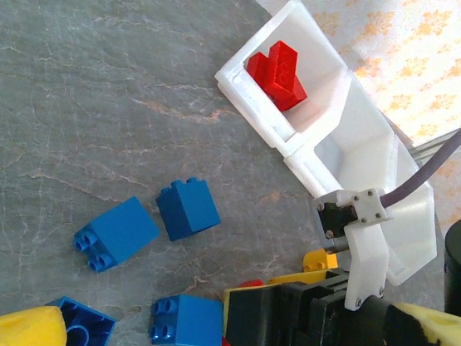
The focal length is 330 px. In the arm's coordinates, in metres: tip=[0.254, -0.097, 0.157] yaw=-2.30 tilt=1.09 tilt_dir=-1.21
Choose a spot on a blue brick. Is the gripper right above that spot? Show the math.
Blue brick: at (187, 320)
Going straight down, the gripper lands at: (85, 338)
Gap right in the picture: about 0.069 m
Gap up in the picture: about 0.015 m
Picture right, in the arm's axes = (cos(yaw), sin(yaw)) = (cos(-2.30), sin(-2.30)) = (-0.666, -0.746)
Picture up, in the arm's axes = (-sin(yaw), cos(yaw)) = (0.746, -0.666)
Move = gap right * picture right + gap up * picture up = 0.069 * (-0.666, -0.746) + 0.015 * (0.746, -0.666) = (-0.035, -0.061) m
Goal = tip + move = (0.254, -0.097) + (-0.035, -0.061) = (0.219, -0.158) m
Length of the move = sqrt((-0.035)^2 + (-0.061)^2) = 0.070 m
Lined up (within 0.02 m)? 0.070 >= 0.02, so no
